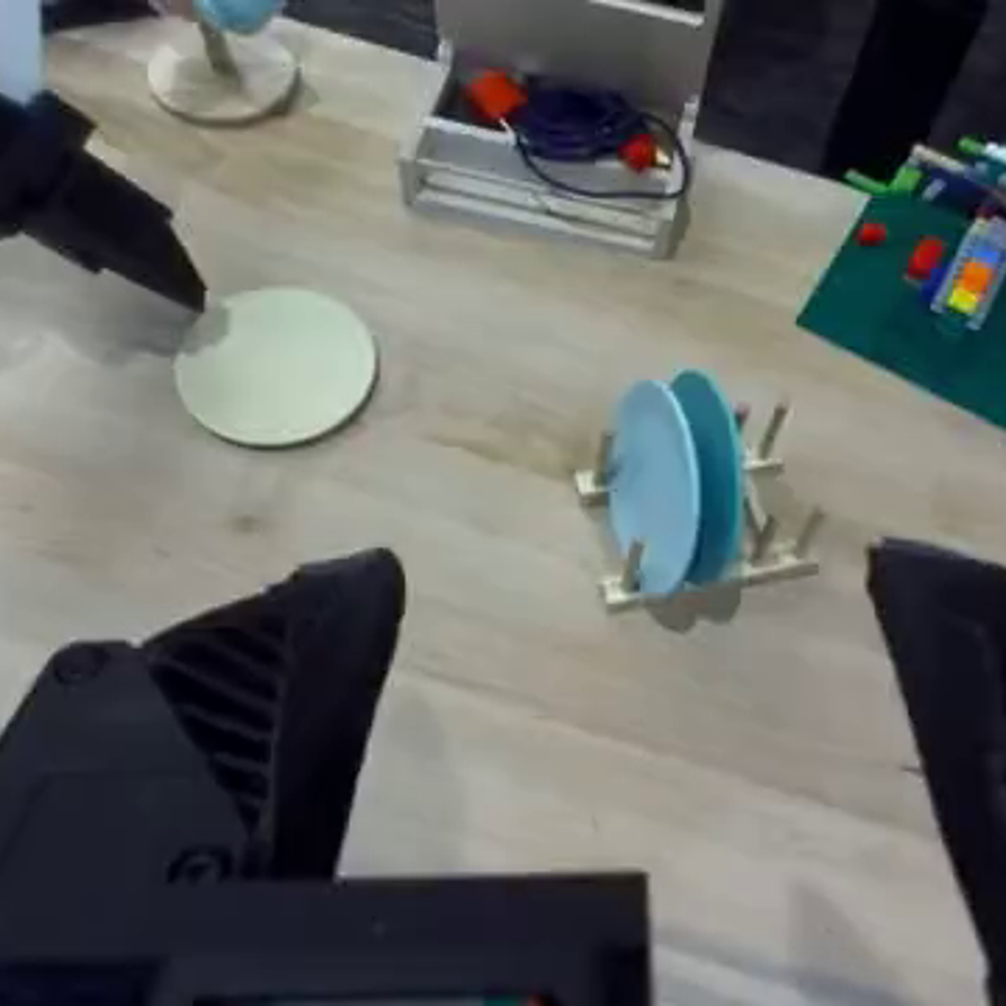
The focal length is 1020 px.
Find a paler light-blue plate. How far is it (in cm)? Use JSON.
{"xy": [652, 507], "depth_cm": 53.0}
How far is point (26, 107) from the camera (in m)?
0.49
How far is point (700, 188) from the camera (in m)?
0.74
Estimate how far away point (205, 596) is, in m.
0.54
